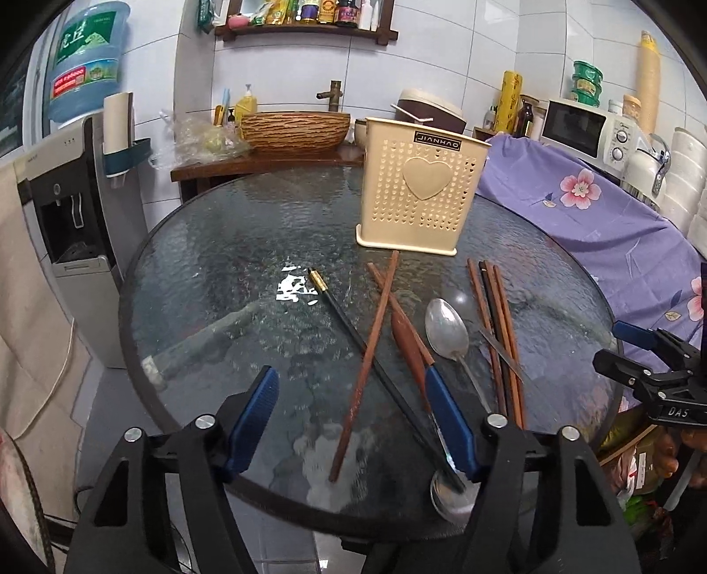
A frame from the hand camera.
> From this vantage point, how far off is the spot at pixel x=517, y=351 (centimetres)? A rough figure will do. Write numbers in words.
Twenty-two centimetres
> Along the viewing direction, how far away is the spot at pixel x=496, y=233 (centimetres)? A rough figure will do. Write numbers in words.
Forty-four centimetres
> So is the spot at pixel x=275, y=319 further from the camera than 40 centimetres, would you say?
No
> How far into the scene is the spot at pixel x=442, y=243, counting from the camera (centimetres)? A rough figure will do. Write numbers in words.
Thirty-three centimetres
